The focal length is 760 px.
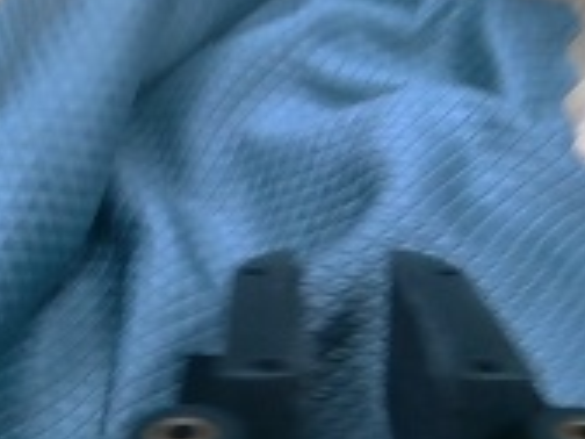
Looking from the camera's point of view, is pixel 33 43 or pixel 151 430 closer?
pixel 151 430

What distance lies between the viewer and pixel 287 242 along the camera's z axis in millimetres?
116

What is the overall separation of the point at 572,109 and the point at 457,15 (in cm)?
3.1

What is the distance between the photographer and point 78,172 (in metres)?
0.106

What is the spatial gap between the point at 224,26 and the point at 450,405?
0.345 ft

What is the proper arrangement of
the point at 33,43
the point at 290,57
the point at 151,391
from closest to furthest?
the point at 151,391 → the point at 33,43 → the point at 290,57

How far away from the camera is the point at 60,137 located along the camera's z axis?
0.105 meters

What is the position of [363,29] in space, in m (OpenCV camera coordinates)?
(0.014, -0.038, 0.156)

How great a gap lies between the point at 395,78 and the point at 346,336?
66mm

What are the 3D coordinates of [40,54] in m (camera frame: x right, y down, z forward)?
(-0.038, -0.025, 0.114)

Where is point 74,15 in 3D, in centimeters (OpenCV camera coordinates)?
(-3.4, -3.2, 12.0)

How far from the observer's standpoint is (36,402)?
0.319 feet

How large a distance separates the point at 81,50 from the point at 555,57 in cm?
9.9

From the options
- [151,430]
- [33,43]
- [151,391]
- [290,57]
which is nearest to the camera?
[151,430]

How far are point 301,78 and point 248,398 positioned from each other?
0.280ft

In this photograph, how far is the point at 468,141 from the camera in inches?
5.04

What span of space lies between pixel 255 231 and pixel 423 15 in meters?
0.068

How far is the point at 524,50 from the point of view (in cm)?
15.6

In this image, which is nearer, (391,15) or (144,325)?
(144,325)

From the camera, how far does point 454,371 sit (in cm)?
7.4

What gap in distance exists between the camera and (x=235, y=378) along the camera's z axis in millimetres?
75

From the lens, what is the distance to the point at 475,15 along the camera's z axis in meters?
0.159

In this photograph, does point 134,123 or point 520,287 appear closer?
point 520,287
